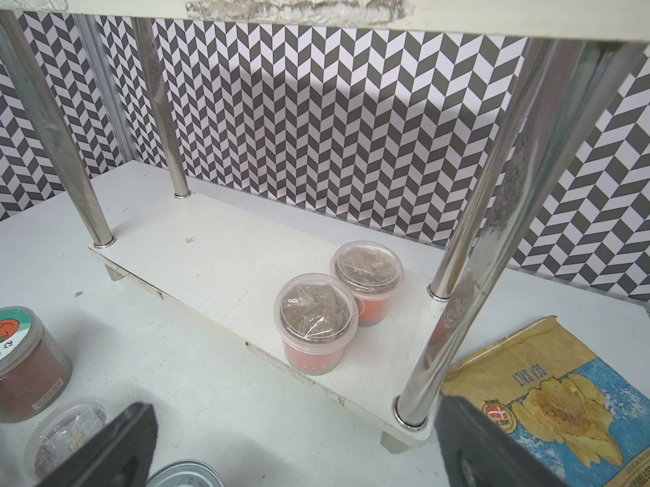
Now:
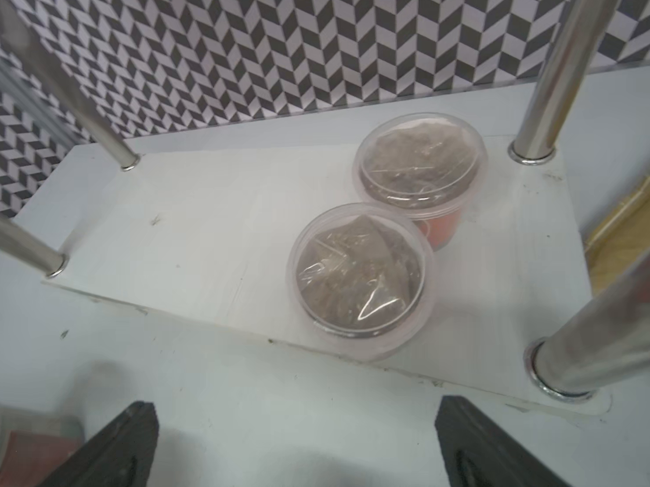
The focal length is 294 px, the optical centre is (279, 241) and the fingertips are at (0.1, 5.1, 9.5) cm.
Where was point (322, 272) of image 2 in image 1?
[296, 304]
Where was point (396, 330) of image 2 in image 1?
[326, 343]
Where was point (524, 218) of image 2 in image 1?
[422, 328]
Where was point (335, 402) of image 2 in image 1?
[273, 408]
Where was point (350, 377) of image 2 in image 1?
[289, 395]
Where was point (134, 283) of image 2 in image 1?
[161, 274]
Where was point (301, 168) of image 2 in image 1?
[301, 247]
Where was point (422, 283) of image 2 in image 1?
[346, 327]
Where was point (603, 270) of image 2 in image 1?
[461, 379]
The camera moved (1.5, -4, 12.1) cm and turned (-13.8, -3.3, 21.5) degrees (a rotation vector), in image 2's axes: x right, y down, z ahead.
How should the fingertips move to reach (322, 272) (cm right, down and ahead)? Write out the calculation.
Same point in image 1: (296, 304)
Lens distortion: small, but non-square pixels can throw off triangulation
Estimated depth: about 16.4 cm
Right of the camera = (x - centre x) * depth / focal length = (322 - 279) * 16.4 / 294 = 2.4 cm
Down from the camera = (y - centre y) * depth / focal length = (272 - 241) * 16.4 / 294 = 1.7 cm
Offset = (right, down, depth) - fingertips = (2.4, 1.7, 16.4) - (0.1, 5.1, 9.5) = (2.3, -3.4, 6.9) cm
Between the fingers? no
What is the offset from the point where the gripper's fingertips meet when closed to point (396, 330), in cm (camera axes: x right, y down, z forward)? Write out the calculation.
Same point in image 1: (326, 343)
Lens distortion: small
With the camera's turn undone = (326, 343) rotated by (13.8, 3.3, -21.5) degrees = (361, 245)
Shift in y = 245 - 330 = -85 px
Pixels from centre = 245 - 241 = 4 px
Depth = (focal length * move down - pixels from centre * move ahead) / shift = (294 * (-4) - 4 * 12.1) / (-85) = (-1176 - 48.4) / (-85) = -1224.4 / (-85) = 14.4 cm
Right of the camera: about 5.7 cm
Down from the camera: about 4.0 cm
Offset = (right, down, depth) - fingertips = (5.7, 4.0, 14.4) - (0.1, 5.1, 9.5) = (5.6, -1.1, 4.9) cm
Between the fingers? no
